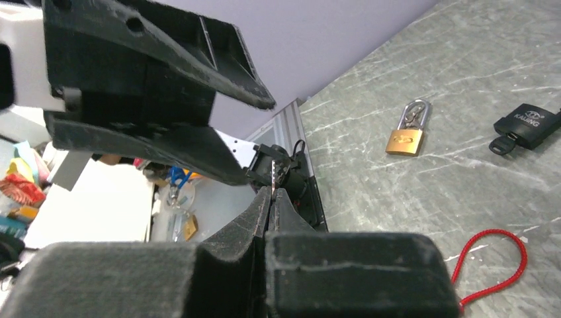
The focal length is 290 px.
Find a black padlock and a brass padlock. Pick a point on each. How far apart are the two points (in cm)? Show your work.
Black padlock: pixel (522, 128), depth: about 37.7 cm
Brass padlock: pixel (405, 138), depth: about 50.5 cm
Difference in the image plane: about 10.3 cm
Depth difference = 50.5 - 37.7 = 12.8 cm
Straight-line distance = sqrt(difference in the image plane^2 + depth difference^2) = sqrt(10.3^2 + 12.8^2) = 16.4 cm
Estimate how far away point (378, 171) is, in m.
0.527
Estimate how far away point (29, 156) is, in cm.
247.8
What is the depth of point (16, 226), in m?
2.179
